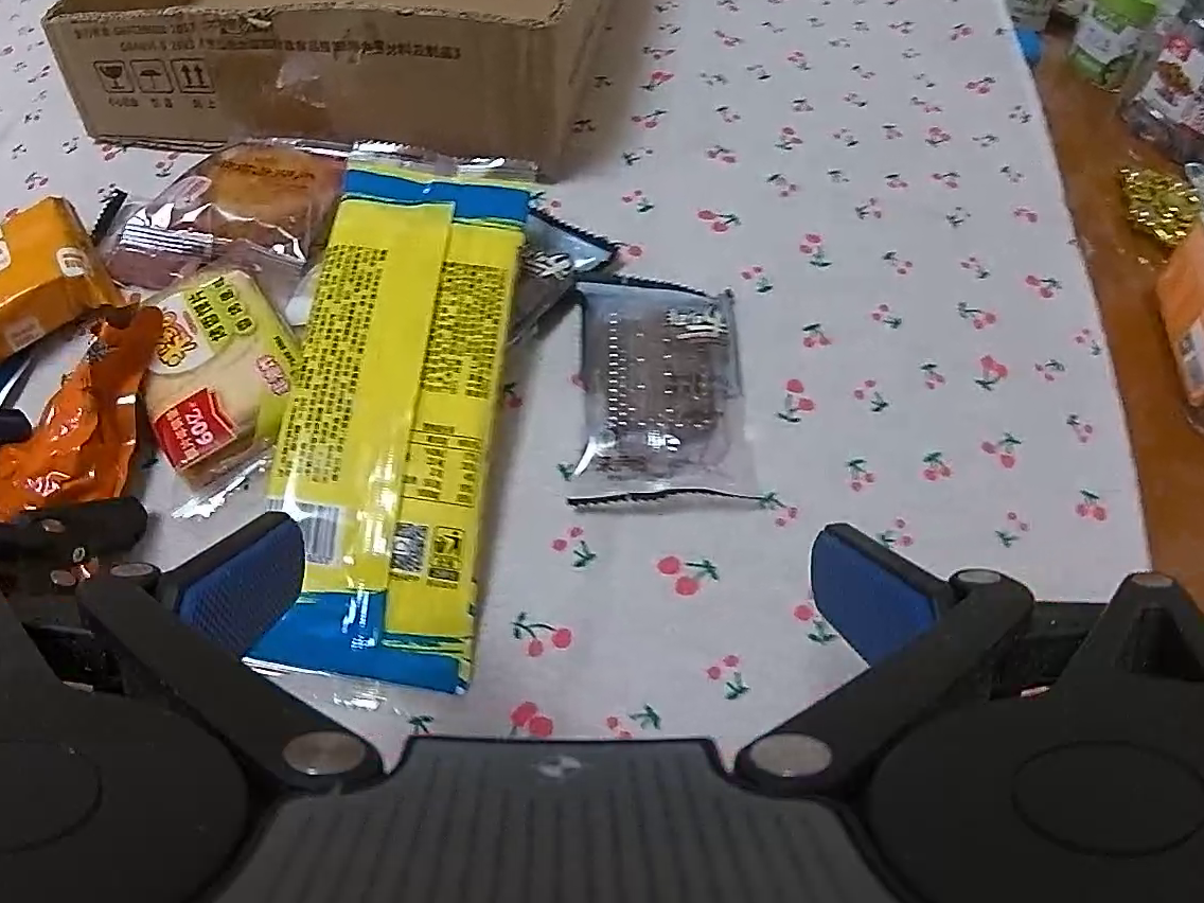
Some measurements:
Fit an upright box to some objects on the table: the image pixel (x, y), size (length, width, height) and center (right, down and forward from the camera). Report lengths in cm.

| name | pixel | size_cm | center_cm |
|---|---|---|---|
| clear dark snack package | [661, 372] | [8.1, 5.7, 1.7] | [2.0, -2.3, 26.4] |

